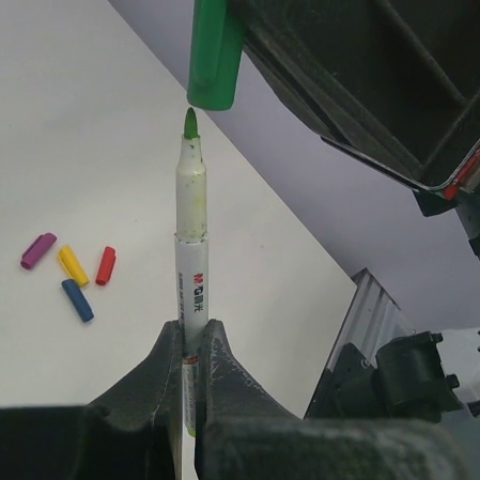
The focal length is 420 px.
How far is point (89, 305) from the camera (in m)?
0.387
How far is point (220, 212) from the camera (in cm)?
58.7
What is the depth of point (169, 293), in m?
0.454
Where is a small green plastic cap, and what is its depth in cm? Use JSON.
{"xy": [217, 42], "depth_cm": 8.6}
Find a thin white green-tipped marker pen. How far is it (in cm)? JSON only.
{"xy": [190, 171], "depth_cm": 10.4}
